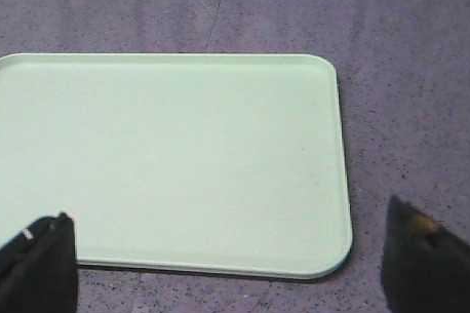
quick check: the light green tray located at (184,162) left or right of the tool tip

Left

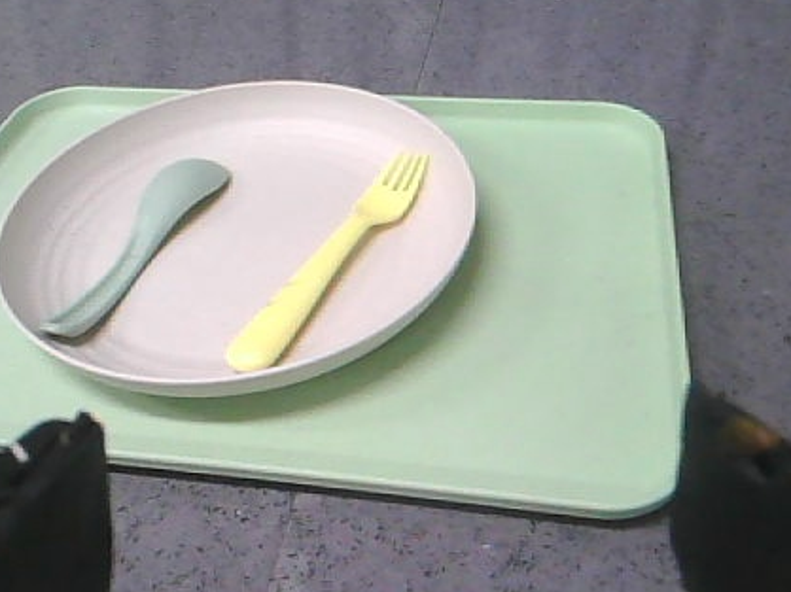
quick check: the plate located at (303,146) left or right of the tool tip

Left

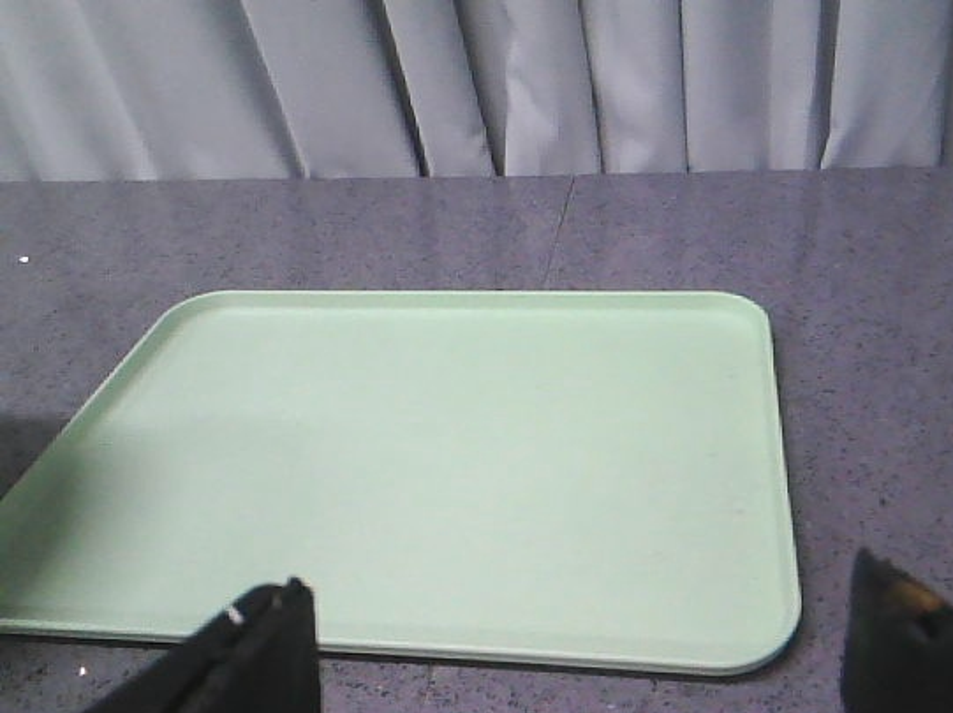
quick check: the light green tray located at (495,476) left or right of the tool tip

Left

